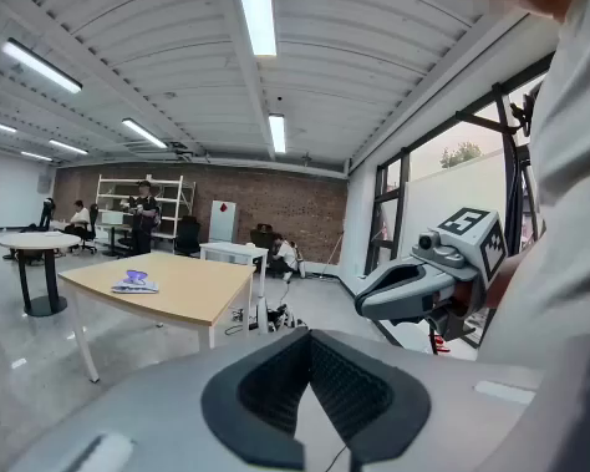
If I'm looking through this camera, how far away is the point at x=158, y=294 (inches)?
31.6in.
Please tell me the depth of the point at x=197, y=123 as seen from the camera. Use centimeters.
325.6cm.
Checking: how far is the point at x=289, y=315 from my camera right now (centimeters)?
179.8cm.
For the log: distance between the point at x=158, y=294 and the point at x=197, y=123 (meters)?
3.772m.
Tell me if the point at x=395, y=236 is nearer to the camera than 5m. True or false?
True.
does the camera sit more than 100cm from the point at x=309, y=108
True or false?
True.
